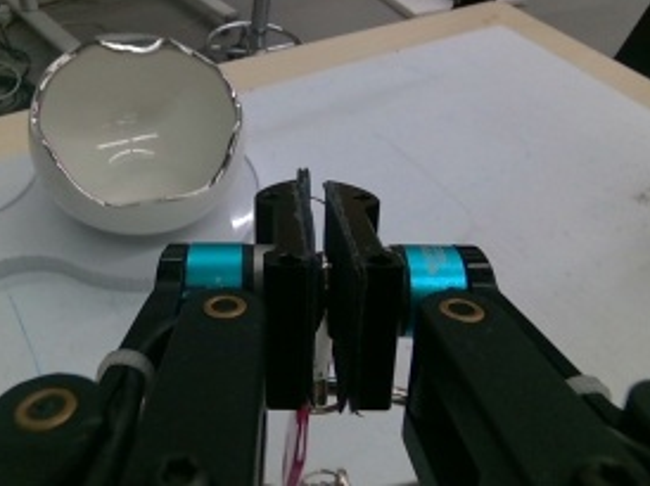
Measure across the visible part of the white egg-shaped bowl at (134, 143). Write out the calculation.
Physical size ≈ 12.7 cm
Edges: (130, 33), (141, 234)
Apparent size = sqrt((141 - 130)^2 + (234 - 33)^2) = 201 px
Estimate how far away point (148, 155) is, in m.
0.378
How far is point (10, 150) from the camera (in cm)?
44.0
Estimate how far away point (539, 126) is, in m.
0.523
